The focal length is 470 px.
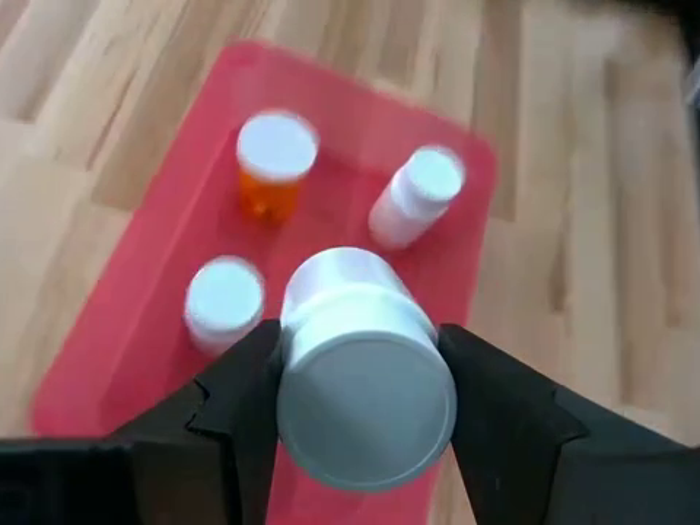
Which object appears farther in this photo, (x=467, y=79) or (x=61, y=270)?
(x=467, y=79)

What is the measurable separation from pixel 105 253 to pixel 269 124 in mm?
131

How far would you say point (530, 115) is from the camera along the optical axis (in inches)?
16.53

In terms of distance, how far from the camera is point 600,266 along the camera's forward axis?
38.0 cm

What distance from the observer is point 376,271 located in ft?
0.420

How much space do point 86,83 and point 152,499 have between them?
36.5 cm

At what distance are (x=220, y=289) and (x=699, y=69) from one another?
52.1 centimetres

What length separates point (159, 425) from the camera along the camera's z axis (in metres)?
0.060

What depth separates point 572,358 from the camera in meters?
0.345

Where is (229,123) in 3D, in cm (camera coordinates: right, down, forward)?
(-8.1, -9.4, 31.4)

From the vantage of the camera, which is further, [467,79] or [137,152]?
[467,79]

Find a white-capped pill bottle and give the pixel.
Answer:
(363,381)

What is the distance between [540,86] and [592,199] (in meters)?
0.115

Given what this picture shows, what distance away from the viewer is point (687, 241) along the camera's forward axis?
41.3cm

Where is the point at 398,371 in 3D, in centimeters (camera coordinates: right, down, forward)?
(0.9, 2.1, 9.3)

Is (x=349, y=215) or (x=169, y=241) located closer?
(x=169, y=241)

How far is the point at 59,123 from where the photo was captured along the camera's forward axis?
31.0cm

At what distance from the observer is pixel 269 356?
86 millimetres
